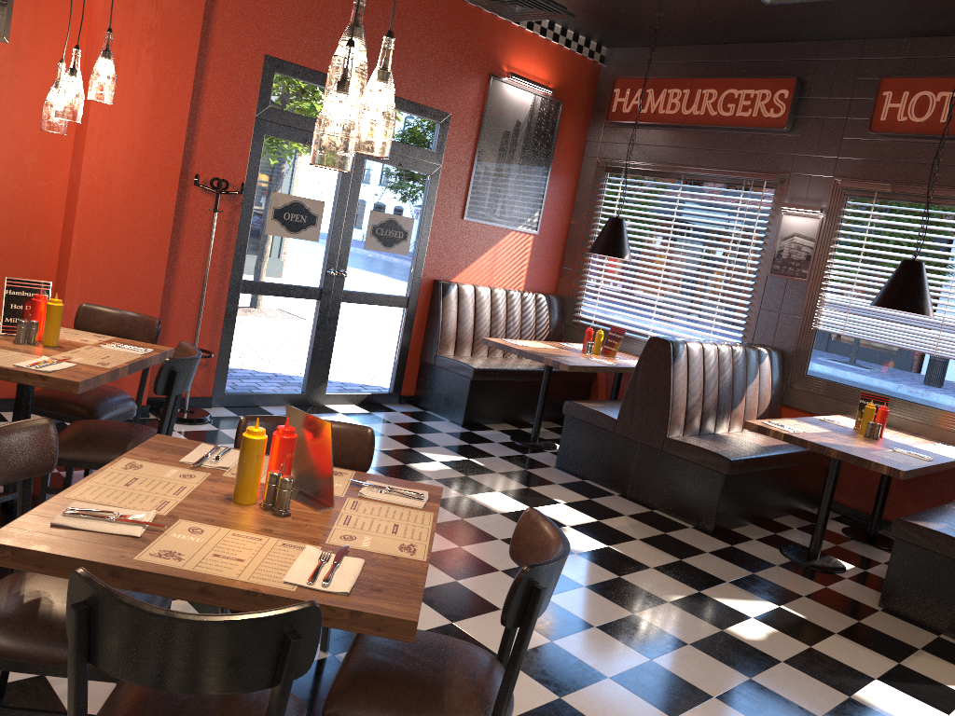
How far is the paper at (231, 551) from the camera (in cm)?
194.7
